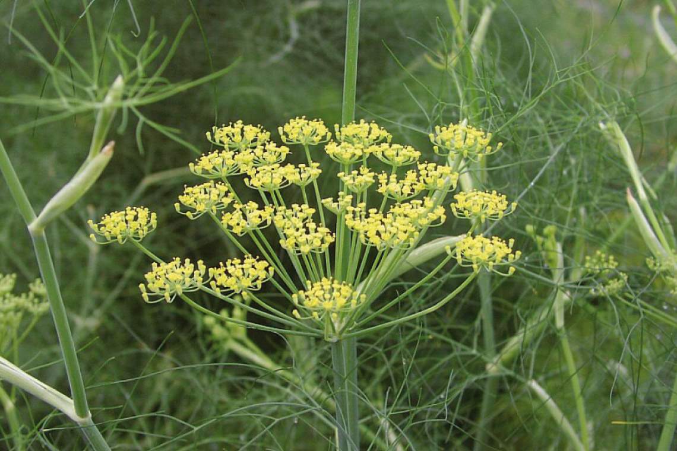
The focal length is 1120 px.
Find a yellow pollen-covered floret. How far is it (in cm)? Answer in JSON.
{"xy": [328, 297], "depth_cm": 22.6}
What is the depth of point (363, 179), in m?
0.24
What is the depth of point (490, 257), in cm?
23.7
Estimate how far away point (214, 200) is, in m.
0.25
